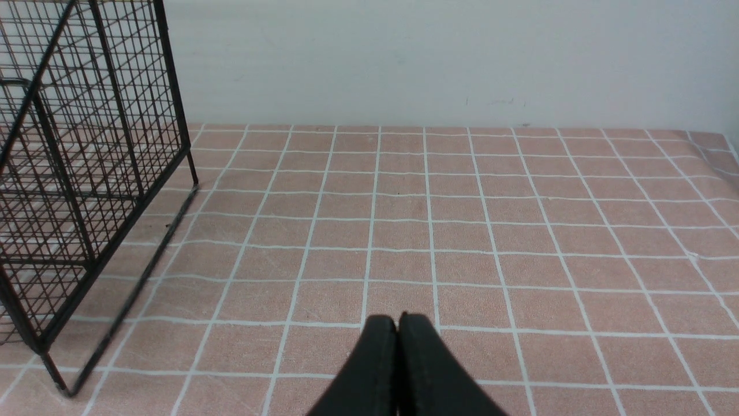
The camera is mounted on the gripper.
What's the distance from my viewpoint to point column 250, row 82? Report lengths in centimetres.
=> 58.6 cm
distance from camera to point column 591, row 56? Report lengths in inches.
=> 21.7 in
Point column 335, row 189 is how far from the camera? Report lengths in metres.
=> 0.486 m
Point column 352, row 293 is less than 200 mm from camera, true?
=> No
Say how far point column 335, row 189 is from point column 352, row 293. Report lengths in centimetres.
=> 14.5 cm
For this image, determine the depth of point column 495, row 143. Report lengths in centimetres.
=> 56.2 cm
